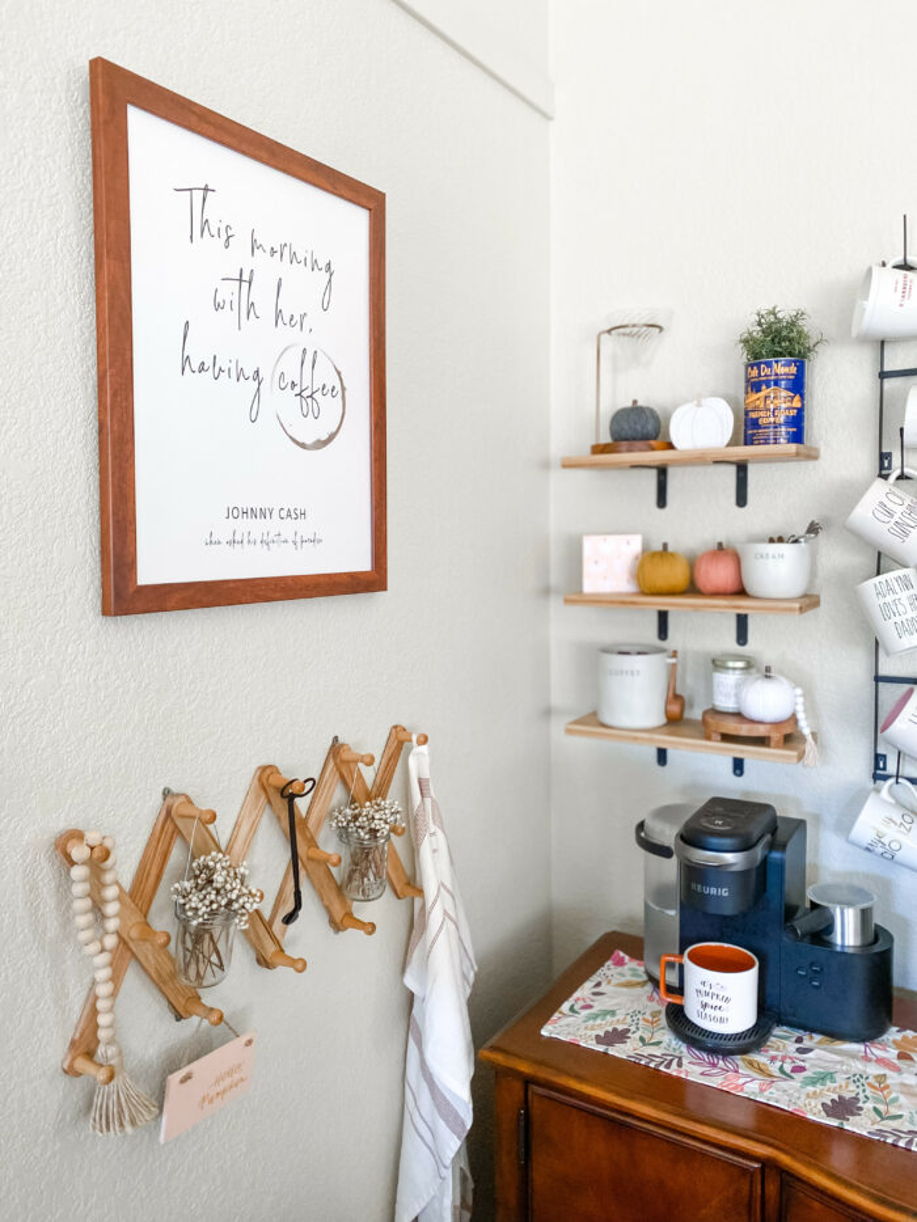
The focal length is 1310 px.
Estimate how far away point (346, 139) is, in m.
1.613
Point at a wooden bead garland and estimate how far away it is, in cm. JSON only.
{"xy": [98, 947], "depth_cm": 130.0}
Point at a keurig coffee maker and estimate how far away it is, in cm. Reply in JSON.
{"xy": [781, 926], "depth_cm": 172.4}
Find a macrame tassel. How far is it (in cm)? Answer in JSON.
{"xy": [119, 1099], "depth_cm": 132.3}
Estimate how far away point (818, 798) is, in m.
1.934
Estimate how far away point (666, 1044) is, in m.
1.702
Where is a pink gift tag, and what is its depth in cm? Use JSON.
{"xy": [207, 1086], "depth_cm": 141.8}
